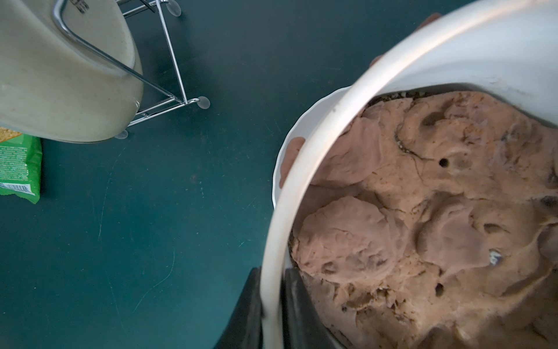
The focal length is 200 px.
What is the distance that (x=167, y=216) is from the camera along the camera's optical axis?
0.845 feet

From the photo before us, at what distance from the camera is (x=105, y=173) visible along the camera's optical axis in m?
0.26

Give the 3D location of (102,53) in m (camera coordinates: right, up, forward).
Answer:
(-0.127, 0.079, 0.142)

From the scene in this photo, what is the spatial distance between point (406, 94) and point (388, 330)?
13.3 centimetres

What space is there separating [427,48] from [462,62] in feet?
0.17

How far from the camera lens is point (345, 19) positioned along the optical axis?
0.722ft

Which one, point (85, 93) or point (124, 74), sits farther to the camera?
point (124, 74)

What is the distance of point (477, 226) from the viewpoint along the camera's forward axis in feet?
0.38

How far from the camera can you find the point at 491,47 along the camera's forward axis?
0.08 meters

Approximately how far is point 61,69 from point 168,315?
0.28m

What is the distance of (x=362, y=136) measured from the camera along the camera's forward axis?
111mm

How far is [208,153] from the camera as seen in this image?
0.810ft

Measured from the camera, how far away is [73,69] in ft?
0.42

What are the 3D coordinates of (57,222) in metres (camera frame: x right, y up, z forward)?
(-0.307, -0.069, 0.273)

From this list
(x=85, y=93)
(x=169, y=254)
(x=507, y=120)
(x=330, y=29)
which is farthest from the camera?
(x=169, y=254)

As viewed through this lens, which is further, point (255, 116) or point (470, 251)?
point (255, 116)

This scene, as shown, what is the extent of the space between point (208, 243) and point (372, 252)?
210mm

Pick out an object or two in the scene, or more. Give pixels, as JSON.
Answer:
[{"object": "wire stand", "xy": [103, 55]}]
